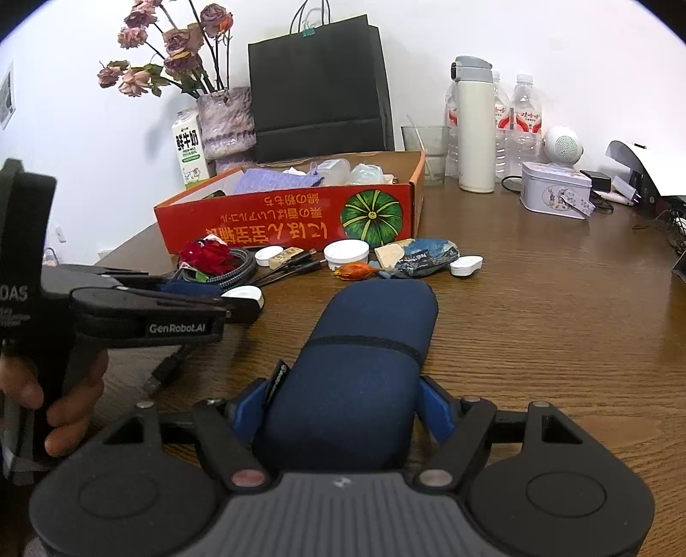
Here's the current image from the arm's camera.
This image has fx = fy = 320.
In the depth comparison of the tin at (553, 190) and the navy blue zip pouch at (368, 334), the closer one is the navy blue zip pouch.
The estimated depth of the spot at (261, 94) from the camera is 48.7 centimeters.
Looking through the camera, the spot at (242, 270) is about 28.5 centimeters away.
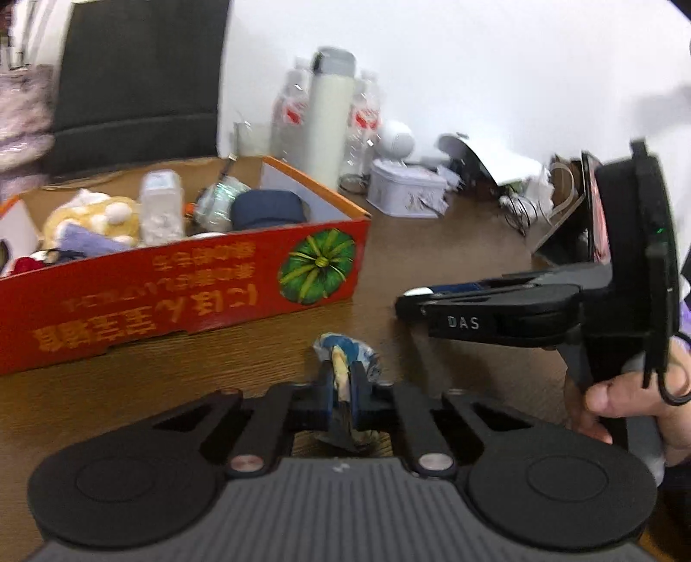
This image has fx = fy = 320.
In the depth comparison of the spot at (349, 87) and the spot at (416, 452), the closer one is the spot at (416, 452).
The estimated depth of the spot at (542, 232) from the camera is 53.2 centimeters.
Looking through the camera, the spot at (299, 205) is about 29.6 centimeters away.
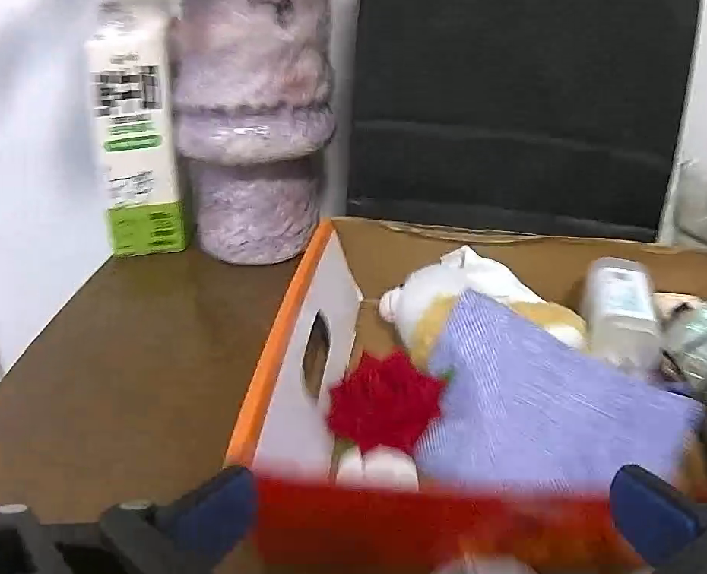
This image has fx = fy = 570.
In the depth comparison of the milk carton at (137, 127) and the black paper bag at (524, 66), the closer one is the black paper bag.
The estimated depth of the lavender cloth at (547, 408) from the camera is 25.5 centimeters.
Looking through the camera, the cardboard box at (304, 325) is about 29.3 centimeters away.
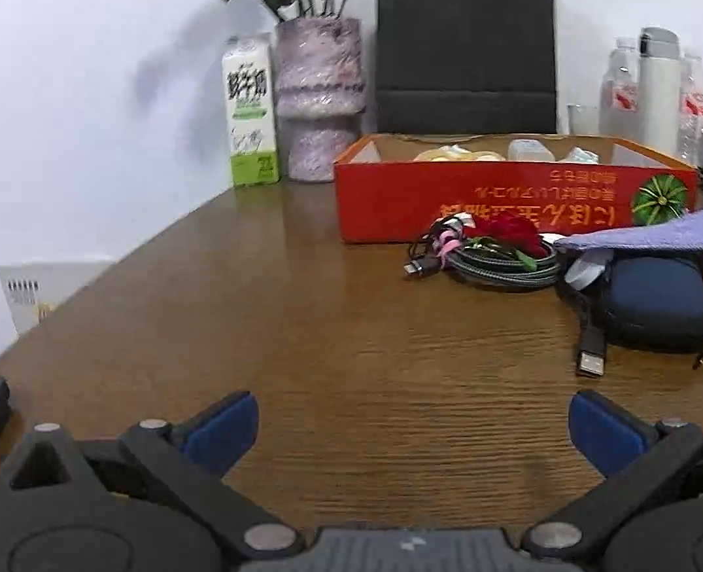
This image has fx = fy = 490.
In the depth comparison of the USB plug at (591, 357) and the black paper bag at (465, 46), the closer one is the USB plug.
The estimated depth of the white flask at (658, 91) from the camera is 52.8 centimeters.
Looking through the camera, the dark blue zip case at (658, 304) is about 21.9 centimeters away.
